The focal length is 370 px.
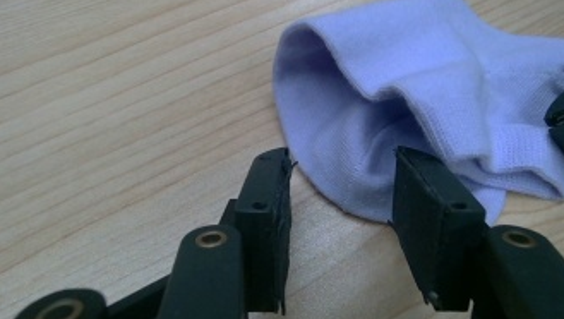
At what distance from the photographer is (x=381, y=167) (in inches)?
3.86

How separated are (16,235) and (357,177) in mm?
104

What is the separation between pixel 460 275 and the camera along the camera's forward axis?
0.226ft

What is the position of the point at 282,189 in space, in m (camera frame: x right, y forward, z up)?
(0.000, 0.086, -0.007)

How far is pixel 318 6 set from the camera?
0.158m

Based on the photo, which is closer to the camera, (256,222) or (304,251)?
(256,222)

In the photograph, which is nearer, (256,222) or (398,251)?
(256,222)

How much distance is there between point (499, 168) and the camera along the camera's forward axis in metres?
0.100

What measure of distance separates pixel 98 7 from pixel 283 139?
102 mm

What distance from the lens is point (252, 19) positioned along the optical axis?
0.155 meters

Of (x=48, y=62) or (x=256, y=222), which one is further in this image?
(x=48, y=62)

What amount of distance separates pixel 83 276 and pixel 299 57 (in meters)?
0.089

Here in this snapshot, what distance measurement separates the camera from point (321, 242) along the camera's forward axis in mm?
112

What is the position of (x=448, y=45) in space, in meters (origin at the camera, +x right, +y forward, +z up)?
(0.052, 0.112, 0.035)

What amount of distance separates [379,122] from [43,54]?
5.23 inches

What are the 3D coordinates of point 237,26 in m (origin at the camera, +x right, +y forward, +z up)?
(-0.018, 0.154, 0.054)

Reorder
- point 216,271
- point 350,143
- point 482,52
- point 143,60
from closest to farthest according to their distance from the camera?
point 216,271 → point 350,143 → point 482,52 → point 143,60

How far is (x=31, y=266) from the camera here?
0.113 m

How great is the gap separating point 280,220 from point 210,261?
0.064 feet

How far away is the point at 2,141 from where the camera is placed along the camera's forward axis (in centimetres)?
13.2

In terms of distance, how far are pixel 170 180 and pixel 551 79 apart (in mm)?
129

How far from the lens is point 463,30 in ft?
0.422

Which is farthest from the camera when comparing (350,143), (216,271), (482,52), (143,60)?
(143,60)
